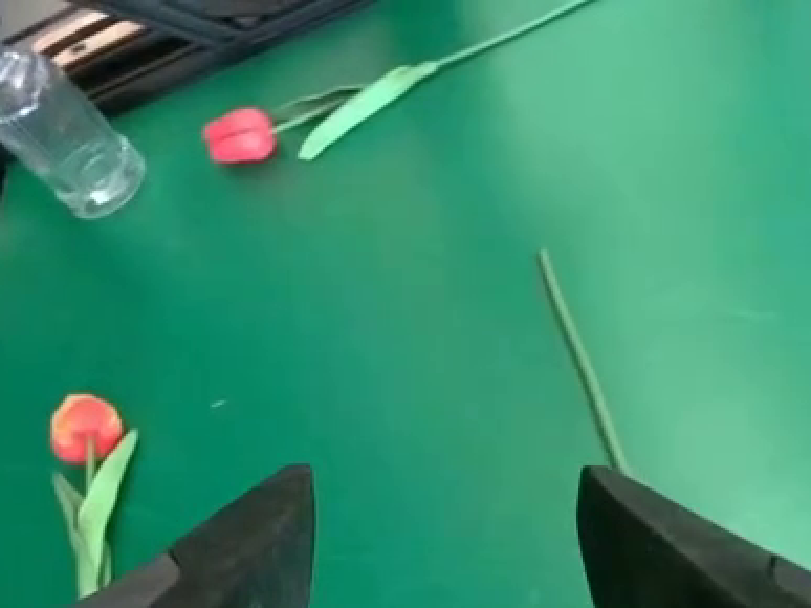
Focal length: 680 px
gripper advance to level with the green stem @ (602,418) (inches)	7
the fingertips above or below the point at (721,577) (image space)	above
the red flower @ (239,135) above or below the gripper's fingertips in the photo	above
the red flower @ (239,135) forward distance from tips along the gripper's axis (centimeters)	36
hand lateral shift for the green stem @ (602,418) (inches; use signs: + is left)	-3
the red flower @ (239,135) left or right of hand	left
